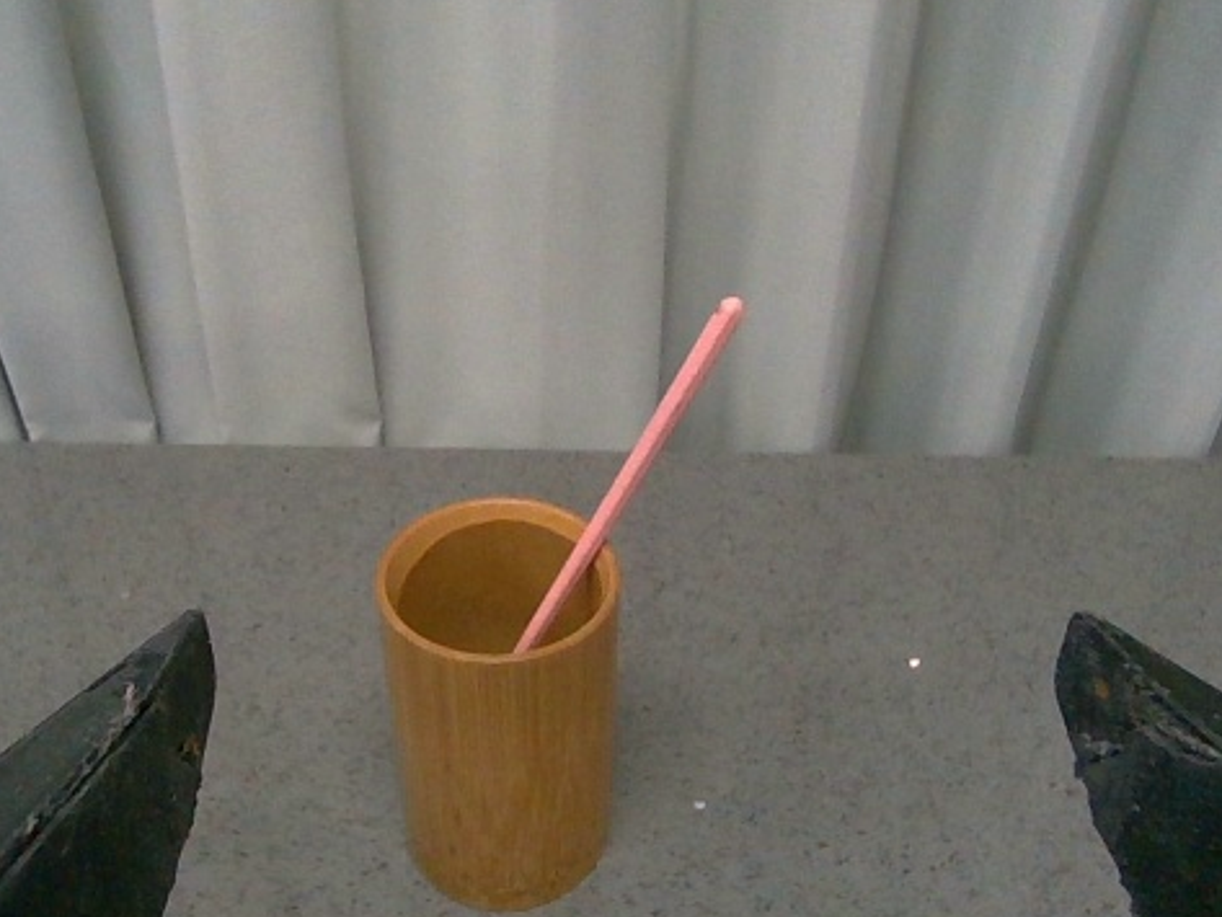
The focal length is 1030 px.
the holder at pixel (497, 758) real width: 3.0in.
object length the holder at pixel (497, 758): 5.9in.
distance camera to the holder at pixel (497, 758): 13.2in.
